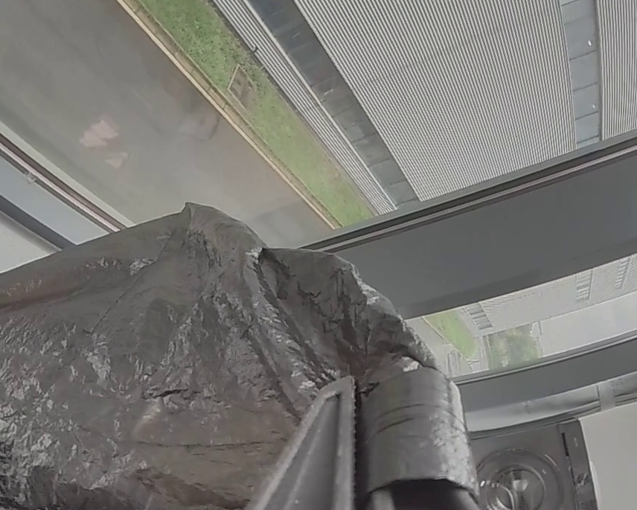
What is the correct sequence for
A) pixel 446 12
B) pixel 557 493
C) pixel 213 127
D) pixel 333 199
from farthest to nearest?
pixel 557 493 → pixel 333 199 → pixel 213 127 → pixel 446 12

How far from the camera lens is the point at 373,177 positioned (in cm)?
58.6

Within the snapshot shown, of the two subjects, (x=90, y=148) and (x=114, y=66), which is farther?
(x=90, y=148)

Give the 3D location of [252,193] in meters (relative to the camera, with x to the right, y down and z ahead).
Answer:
(-0.109, -0.098, 0.628)

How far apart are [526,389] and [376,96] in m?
1.894

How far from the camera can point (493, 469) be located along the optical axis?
182.8 centimetres

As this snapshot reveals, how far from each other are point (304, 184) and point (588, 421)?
2079mm

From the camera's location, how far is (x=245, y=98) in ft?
1.516

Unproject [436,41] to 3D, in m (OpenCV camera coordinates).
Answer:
(0.132, -0.238, 0.379)

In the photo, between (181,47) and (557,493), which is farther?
(557,493)

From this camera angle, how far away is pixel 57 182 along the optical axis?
1.936 feet

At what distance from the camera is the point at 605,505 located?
1.481 meters

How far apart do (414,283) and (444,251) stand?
0.232 ft

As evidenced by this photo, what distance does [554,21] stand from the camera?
34.1 cm

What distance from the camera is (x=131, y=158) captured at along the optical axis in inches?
22.04

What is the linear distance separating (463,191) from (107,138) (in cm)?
56.6

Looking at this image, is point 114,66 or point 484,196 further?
point 484,196

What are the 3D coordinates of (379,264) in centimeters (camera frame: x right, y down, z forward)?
(10.3, 1.8, 66.0)

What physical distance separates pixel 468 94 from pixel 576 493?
2106 millimetres

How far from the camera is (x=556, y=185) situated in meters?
0.549

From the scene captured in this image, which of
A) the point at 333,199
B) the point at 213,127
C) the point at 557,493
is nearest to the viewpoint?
the point at 213,127

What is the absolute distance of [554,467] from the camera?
5.469ft

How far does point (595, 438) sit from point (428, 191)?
1.954 metres
